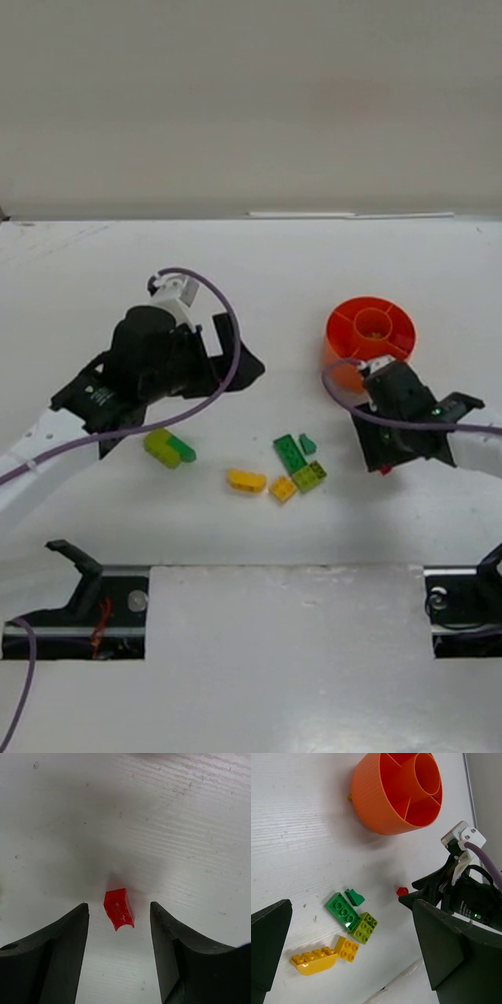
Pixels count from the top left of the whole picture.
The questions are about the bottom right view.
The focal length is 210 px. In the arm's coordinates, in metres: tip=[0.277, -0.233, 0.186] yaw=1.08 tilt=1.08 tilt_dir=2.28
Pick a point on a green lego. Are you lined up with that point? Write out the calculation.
Green lego: pixel (341, 911)
Spot straight below the gripper: (286, 900)
Error right in the image ≈ 0.086 m
Error up in the image ≈ -0.019 m
Image right, in the arm's axes = (cos(yaw), sin(yaw)) = (cos(1.08), sin(1.08)) = (0.471, 0.882)
Image up, in the arm's axes = (-sin(yaw), cos(yaw)) = (-0.882, 0.471)
Move = error right × image right + error up × image up = 0.086 × (0.471, 0.882) + (-0.019) × (-0.882, 0.471) = (0.057, 0.067) m
Goal = tip + move = (0.277, -0.233) + (0.057, 0.067) = (0.334, -0.166) m
Distance to move = √(0.057² + 0.067²) = 0.088 m
Lined up (within 0.02 m)? 0.088 ≥ 0.02, so no
